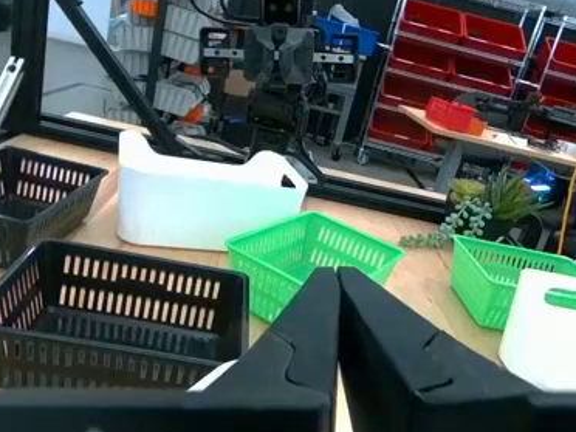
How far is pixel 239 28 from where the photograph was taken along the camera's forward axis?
1.842 feet

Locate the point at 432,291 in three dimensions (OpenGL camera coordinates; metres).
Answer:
(0.157, -0.082, -0.549)

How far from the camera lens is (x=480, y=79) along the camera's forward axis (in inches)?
137.43

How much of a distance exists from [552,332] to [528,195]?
0.292 m

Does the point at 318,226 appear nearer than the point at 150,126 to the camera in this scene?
Yes

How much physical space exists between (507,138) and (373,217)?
2.203 metres

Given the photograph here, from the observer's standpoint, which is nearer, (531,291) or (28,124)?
(531,291)

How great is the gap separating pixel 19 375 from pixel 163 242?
23.8 cm

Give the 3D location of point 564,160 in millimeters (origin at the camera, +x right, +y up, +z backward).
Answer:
(1393, 282, -2514)

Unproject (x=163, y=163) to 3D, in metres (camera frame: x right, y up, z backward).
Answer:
(-0.146, 0.062, -0.588)

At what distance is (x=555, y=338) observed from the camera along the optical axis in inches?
16.37

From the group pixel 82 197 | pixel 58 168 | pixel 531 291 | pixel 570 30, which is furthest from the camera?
pixel 570 30

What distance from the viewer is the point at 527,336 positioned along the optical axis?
413 mm

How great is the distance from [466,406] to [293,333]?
30 mm

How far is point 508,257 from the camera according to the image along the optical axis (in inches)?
22.61

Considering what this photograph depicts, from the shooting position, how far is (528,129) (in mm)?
3024

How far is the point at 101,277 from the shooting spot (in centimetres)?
36.8

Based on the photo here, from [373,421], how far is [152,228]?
43.9cm

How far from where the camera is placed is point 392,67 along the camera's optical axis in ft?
11.602

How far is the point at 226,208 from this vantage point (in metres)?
0.501

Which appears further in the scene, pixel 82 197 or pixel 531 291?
pixel 82 197

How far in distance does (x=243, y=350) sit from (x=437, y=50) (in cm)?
361.9

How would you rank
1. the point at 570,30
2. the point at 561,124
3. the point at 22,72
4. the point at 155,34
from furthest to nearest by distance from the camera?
the point at 570,30 → the point at 561,124 → the point at 155,34 → the point at 22,72
